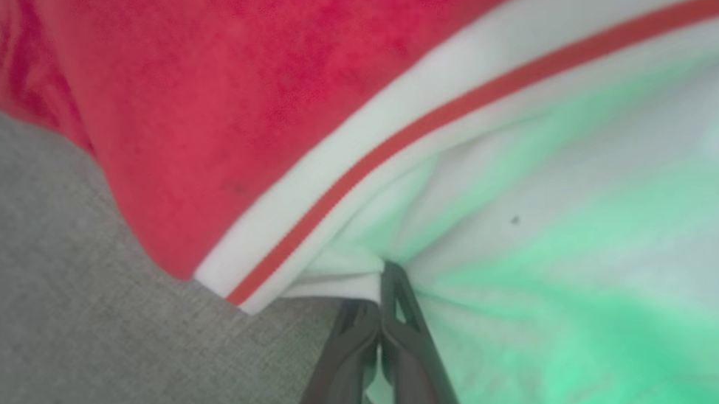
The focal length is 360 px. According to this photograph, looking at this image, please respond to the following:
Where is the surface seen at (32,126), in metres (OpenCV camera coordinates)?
(-0.089, -0.021, 0.099)

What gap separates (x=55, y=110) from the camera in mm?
95

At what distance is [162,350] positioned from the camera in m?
0.106

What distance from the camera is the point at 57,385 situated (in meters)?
0.113

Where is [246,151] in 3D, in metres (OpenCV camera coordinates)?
(-0.026, -0.012, 0.086)

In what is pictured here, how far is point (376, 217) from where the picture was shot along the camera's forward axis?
0.092m

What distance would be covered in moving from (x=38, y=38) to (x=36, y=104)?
17mm

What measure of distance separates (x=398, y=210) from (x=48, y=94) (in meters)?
0.095

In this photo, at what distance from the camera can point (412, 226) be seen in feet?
0.306

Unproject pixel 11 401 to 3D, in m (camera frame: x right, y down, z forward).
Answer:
(-0.115, 0.066, 0.116)

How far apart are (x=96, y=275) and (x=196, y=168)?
0.050 meters

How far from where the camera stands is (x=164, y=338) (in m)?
0.105

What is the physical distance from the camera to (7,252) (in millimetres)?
106

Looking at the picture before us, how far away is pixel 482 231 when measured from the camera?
0.091 m

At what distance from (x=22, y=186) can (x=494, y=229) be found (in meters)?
0.130

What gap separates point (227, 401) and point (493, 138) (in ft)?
0.343

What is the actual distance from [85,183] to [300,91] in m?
0.067

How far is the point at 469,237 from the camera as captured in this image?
0.092 meters
